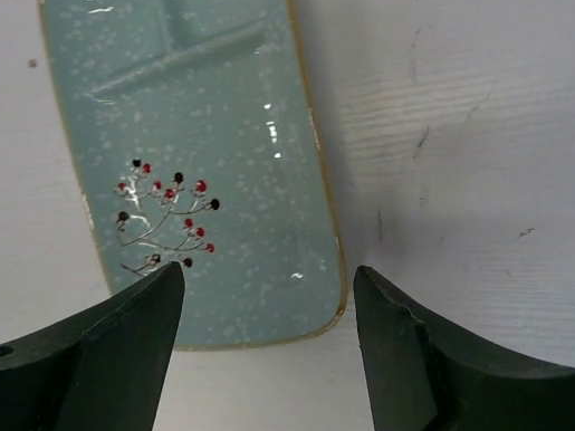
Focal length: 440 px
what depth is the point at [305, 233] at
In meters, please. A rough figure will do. 0.21 meters.
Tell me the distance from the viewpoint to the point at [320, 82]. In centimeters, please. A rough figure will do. 21 centimeters.
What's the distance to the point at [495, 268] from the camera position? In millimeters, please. 197 millimeters.
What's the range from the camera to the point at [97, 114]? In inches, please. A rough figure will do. 9 inches.
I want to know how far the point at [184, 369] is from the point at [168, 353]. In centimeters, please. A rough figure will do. 14 centimeters.
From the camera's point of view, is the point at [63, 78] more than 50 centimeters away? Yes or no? No.
